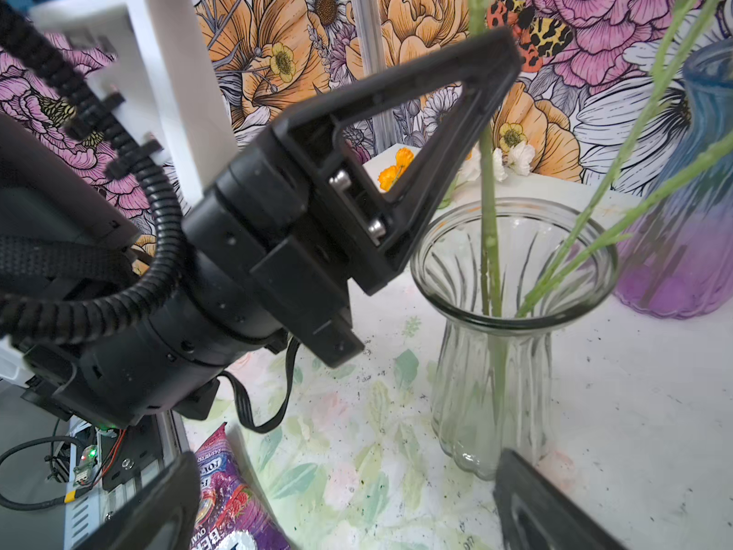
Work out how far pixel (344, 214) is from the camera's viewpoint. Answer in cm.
10 cm
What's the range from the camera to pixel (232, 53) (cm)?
60 cm
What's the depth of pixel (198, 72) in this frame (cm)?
9 cm
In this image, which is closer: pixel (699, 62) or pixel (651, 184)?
Pixel (699, 62)
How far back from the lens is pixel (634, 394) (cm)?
31 cm
